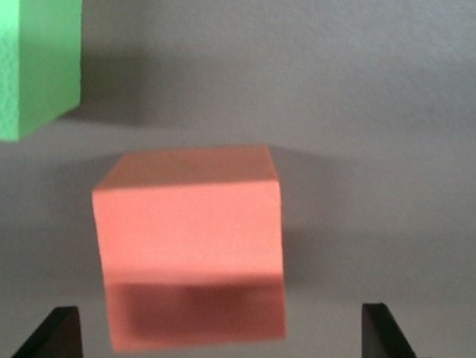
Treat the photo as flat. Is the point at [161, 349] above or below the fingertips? below
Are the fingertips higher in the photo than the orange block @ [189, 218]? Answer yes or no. no
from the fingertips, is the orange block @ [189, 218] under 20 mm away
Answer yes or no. no
